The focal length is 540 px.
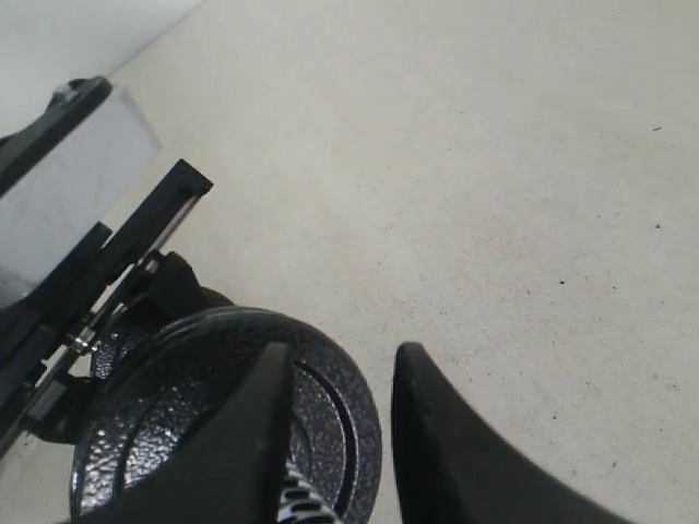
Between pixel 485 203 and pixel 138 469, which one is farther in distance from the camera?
pixel 485 203

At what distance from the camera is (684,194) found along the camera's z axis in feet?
0.970

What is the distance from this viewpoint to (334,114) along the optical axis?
0.478m

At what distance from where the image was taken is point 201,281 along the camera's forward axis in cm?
43.1

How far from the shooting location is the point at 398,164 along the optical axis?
1.335 feet

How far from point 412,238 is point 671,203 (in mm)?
149

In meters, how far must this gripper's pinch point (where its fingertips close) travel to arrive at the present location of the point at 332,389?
0.051

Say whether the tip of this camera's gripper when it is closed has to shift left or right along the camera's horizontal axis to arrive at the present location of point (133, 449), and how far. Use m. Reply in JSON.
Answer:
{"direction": "left", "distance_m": 0.058}

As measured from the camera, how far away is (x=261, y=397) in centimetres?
9.2

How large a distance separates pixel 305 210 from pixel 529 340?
204mm

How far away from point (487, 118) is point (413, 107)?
68 mm

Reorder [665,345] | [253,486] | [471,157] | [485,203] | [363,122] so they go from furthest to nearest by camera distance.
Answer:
[363,122] > [471,157] > [485,203] > [665,345] > [253,486]

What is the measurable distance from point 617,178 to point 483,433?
282 millimetres

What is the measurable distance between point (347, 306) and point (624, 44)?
0.863 feet

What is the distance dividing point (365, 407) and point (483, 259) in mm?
177

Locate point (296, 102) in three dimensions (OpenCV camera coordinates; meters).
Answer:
(-0.049, -0.133, 0.517)

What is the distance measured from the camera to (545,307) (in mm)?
294

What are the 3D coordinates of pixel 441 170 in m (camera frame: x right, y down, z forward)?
(0.067, -0.050, 0.384)

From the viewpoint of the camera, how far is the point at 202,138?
1.822ft

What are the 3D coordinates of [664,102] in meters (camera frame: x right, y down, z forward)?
(0.195, -0.085, 0.335)

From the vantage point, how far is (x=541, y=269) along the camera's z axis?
1.007 feet

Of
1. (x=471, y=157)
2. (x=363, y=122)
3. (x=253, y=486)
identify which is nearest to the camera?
(x=253, y=486)

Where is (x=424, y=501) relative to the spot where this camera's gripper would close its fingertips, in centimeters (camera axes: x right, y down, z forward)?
(1.2, 0.9, -3.6)

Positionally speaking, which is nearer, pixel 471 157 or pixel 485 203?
pixel 485 203

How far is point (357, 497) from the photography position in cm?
17.0

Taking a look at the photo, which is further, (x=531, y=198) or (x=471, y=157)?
(x=471, y=157)

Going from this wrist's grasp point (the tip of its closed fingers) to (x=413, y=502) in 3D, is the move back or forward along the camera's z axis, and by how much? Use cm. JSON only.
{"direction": "back", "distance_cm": 2.6}
